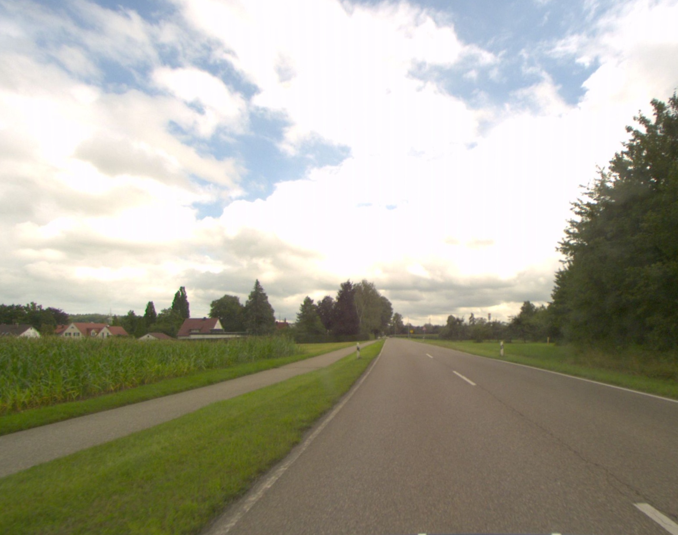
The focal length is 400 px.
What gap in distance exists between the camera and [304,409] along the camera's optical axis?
8636mm

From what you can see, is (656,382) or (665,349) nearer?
(656,382)

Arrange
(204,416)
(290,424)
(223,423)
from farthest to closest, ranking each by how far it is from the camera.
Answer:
(204,416) → (223,423) → (290,424)

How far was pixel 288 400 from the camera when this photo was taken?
35.2 feet

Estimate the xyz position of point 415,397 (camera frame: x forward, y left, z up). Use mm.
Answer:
(9463, -1946, -3248)

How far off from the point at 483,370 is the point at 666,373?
6.19 metres

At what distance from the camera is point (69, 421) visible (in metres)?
9.77

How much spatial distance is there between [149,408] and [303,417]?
5.72 m

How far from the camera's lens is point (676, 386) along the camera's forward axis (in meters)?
8.79

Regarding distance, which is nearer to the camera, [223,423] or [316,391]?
[223,423]

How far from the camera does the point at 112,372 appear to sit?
13424 millimetres

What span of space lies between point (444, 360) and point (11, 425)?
638 inches

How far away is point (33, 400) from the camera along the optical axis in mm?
10892

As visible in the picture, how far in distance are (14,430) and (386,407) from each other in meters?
7.18

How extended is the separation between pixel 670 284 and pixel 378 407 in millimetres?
12539

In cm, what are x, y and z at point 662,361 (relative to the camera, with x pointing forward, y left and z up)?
(1184, -1156, -321)

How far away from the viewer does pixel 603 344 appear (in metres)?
17.5

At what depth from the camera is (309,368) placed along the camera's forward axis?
72.3ft

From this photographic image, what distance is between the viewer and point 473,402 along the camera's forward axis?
820 cm

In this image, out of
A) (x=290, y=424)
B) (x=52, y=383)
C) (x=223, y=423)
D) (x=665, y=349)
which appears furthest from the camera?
(x=665, y=349)

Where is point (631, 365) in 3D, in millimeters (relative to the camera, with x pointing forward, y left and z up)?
(12909, -11185, -3593)

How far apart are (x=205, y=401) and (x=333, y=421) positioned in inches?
233

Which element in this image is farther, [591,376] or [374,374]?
[374,374]
